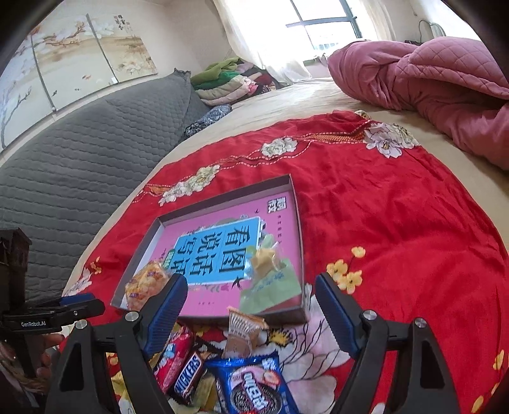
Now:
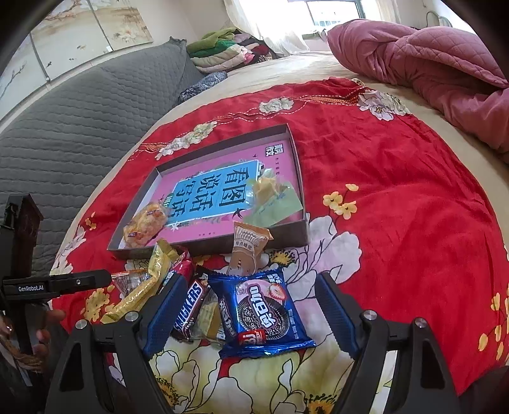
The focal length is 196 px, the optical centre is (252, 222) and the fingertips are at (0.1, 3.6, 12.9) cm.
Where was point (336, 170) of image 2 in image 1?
[342, 231]
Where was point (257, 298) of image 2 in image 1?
[250, 384]
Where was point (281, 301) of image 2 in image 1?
[274, 386]
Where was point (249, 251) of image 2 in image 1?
[244, 339]
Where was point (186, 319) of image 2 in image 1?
[186, 387]
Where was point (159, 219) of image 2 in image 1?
[159, 281]
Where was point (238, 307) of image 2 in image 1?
[232, 392]
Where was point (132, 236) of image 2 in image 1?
[133, 297]
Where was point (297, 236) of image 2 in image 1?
[297, 315]
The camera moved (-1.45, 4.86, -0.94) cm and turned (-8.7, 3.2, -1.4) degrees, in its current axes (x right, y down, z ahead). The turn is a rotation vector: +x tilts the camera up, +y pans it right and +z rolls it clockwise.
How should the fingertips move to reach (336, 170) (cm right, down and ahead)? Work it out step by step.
Match in image 1: (342, 231)
Lens distortion: too large to triangulate
Depth by eye ≈ 23.4 cm
Right of the camera ≈ 11.1 cm
Down from the camera ≈ -6.9 cm
Offset = (right, down, depth) - fingertips = (11.1, -6.9, 23.4) - (0.1, 3.6, 12.9) = (11.0, -10.5, 10.5) cm
Between the fingers? no
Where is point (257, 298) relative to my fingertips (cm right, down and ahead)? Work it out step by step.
Match in image 1: (250, 384)
Lens distortion: too large to triangulate
Depth by eye ≈ 13.7 cm
Right of the camera ≈ 0.3 cm
Down from the camera ≈ 5.6 cm
Offset = (right, down, depth) - fingertips = (0.3, 5.6, 13.7) - (0.1, 3.6, 12.9) = (0.2, 2.0, 0.8) cm
Between the fingers? no
